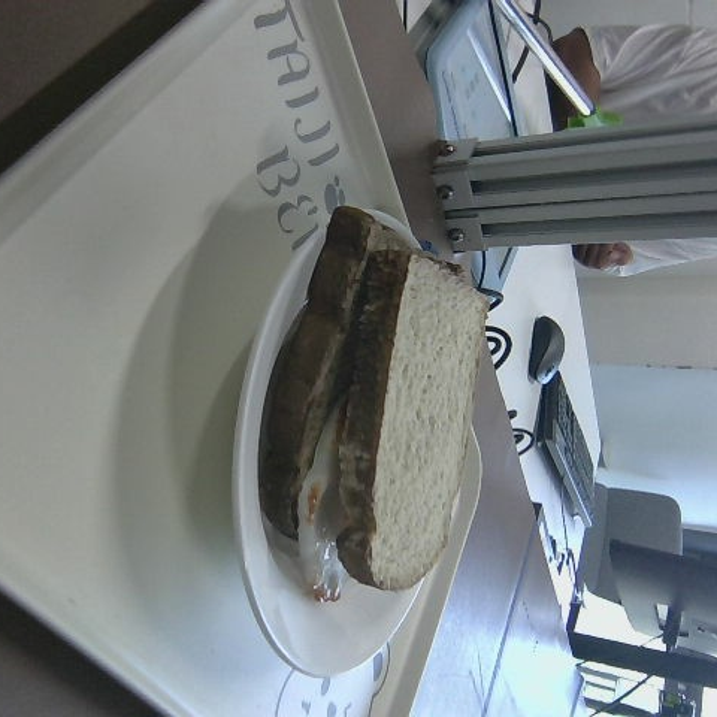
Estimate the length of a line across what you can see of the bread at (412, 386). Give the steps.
Physical size ≈ 13.4 cm
Edge pixels: (383, 587), (431, 259)
Apparent size = √((431 − 383)² + (587 − 259)²) = 331 px
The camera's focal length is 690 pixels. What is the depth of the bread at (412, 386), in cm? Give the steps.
Depth = focal length × physical size / apparent size = 690 × 13.4 / 331 = 27.9 cm
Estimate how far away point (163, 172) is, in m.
0.235
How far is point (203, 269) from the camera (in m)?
0.257
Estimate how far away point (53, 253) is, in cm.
19.9
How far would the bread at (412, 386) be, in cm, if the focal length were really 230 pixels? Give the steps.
Depth = focal length × physical size / apparent size = 230 × 13.4 / 331 = 9.3 cm
